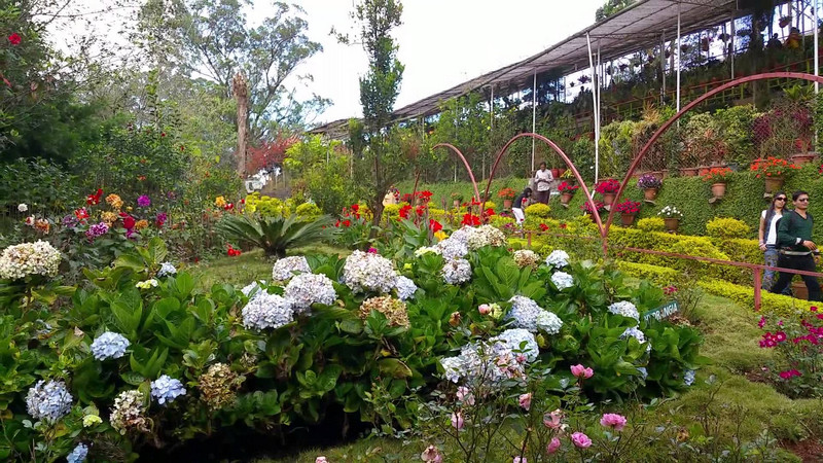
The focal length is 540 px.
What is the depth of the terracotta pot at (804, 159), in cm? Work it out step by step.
Endpoints: (790, 159), (816, 157)
Actual span ≈ 35.0 cm
Span in the image = √((816 - 790)² + (159 - 157)²) = 26 px
Distance from the camera = focal length · actual span / span in the image = 540 · 35.0 / 26 = 726.9 cm
